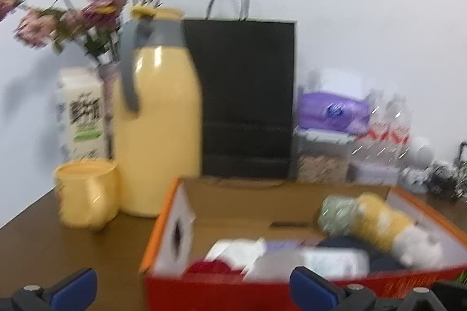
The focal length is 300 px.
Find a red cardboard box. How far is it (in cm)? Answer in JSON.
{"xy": [197, 307], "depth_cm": 20.1}
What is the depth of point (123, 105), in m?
0.403
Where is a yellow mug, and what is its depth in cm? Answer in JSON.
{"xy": [86, 186], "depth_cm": 38.2}
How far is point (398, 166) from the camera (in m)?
0.600
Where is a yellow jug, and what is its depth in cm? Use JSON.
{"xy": [156, 93], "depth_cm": 39.2}
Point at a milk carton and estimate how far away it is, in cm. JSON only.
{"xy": [80, 95], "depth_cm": 47.8}
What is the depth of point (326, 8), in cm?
53.4
